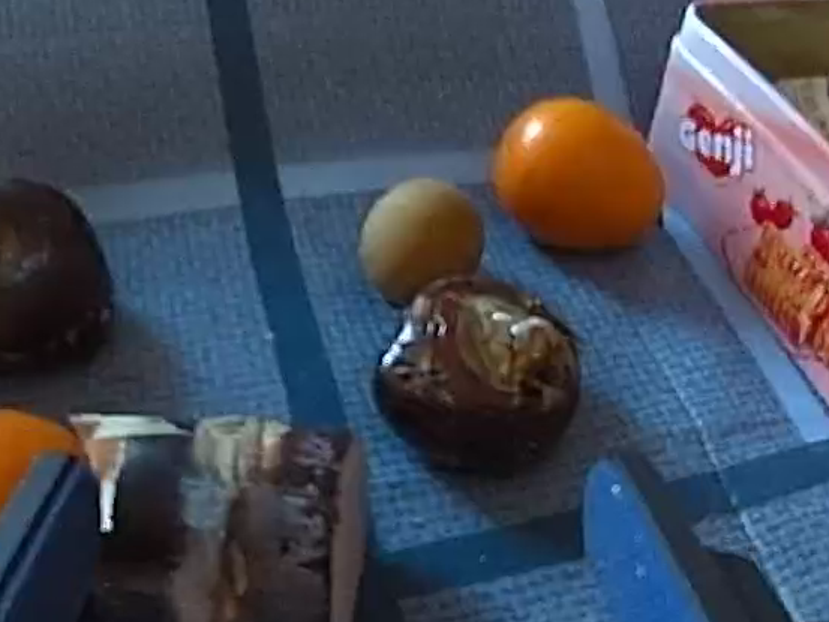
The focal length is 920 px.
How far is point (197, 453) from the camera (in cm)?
13.1
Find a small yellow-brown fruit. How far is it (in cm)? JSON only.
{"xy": [418, 240], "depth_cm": 19.3}
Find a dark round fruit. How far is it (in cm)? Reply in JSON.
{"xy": [9, 287], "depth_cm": 17.3}
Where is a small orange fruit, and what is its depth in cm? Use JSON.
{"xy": [576, 173], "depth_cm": 20.4}
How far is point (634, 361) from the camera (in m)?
0.191
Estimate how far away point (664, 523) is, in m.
0.095
